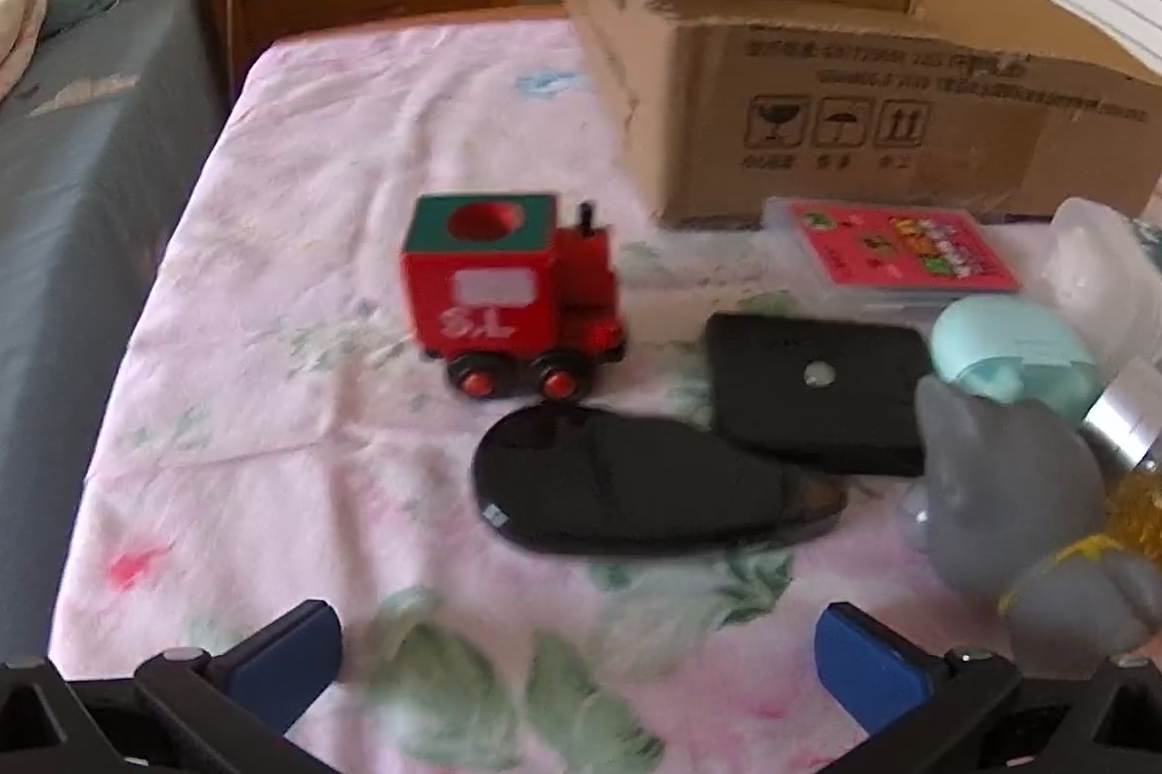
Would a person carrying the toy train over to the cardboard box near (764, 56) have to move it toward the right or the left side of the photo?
right

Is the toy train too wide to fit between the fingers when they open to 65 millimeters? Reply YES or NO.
NO

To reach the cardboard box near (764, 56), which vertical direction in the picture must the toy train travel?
up

